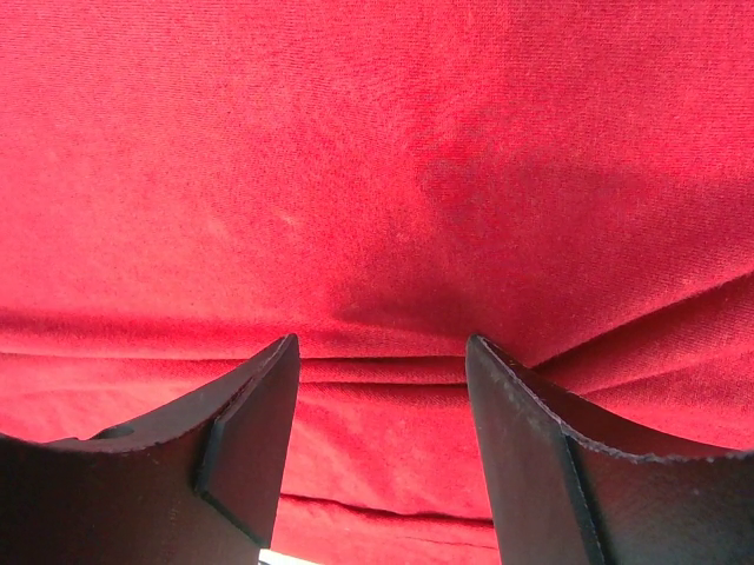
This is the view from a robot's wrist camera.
What's the forward offset of the red cloth located at [383, 181] from the fingertips along the tool axis? No need to be exact. Don't use digits.
two centimetres
Please check if the fingers are aligned to the red cloth located at [383, 181] within 2.7 centimetres. True or false?
false
